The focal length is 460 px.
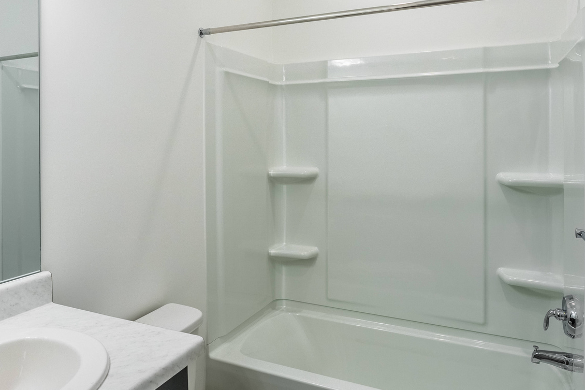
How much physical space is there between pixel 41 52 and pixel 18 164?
1.12ft

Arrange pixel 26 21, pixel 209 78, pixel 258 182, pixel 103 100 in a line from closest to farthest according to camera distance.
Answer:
pixel 26 21, pixel 103 100, pixel 209 78, pixel 258 182

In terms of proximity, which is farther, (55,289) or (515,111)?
(515,111)

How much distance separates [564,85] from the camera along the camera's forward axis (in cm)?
199

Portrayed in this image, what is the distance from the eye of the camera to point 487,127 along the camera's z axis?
2.26 metres

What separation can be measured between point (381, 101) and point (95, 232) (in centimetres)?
157

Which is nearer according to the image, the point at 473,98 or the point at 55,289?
the point at 55,289

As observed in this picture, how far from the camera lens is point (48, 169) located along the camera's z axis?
1.35 meters

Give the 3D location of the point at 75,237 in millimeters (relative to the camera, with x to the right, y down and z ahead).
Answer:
(-703, 134, 1460)

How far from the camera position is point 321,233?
264cm

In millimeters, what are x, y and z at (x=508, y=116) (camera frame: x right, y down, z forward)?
(1004, -373, 2218)

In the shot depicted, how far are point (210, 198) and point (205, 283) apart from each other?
1.33ft

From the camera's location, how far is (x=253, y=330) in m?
2.41

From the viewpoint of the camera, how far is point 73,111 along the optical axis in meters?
1.42

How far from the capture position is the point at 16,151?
1273mm

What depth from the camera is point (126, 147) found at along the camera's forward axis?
1653mm

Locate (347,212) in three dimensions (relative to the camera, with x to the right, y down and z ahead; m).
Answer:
(0.29, 0.09, 2.57)

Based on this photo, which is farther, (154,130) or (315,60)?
(315,60)

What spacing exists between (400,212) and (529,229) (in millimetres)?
585

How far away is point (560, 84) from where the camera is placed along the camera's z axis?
6.70 ft

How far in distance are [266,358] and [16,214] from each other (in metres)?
1.46

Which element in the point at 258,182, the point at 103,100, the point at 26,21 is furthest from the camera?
the point at 258,182

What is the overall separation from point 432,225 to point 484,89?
2.32 ft
